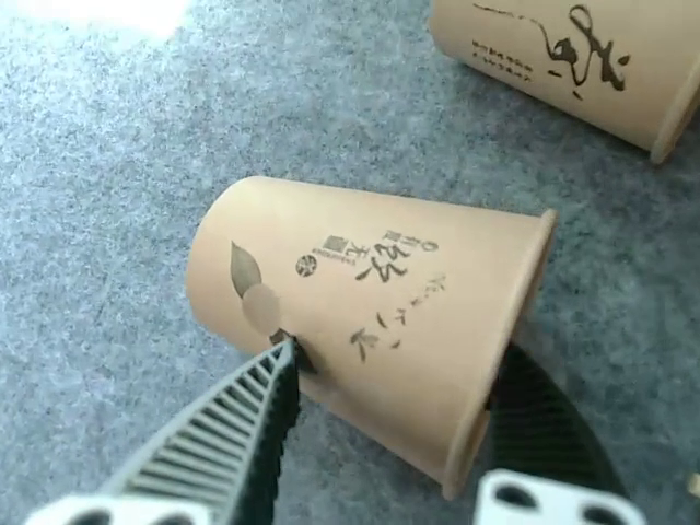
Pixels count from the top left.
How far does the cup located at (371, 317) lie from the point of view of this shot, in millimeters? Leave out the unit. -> 120
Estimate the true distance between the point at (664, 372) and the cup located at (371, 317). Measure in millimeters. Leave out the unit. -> 101
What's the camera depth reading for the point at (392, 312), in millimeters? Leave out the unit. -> 118
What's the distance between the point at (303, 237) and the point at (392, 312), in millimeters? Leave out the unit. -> 36
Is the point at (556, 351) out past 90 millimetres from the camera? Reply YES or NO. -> YES.
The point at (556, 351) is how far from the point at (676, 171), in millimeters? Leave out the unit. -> 71
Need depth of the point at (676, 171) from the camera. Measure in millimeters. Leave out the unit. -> 162
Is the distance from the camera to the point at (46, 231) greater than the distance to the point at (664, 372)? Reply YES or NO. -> YES.
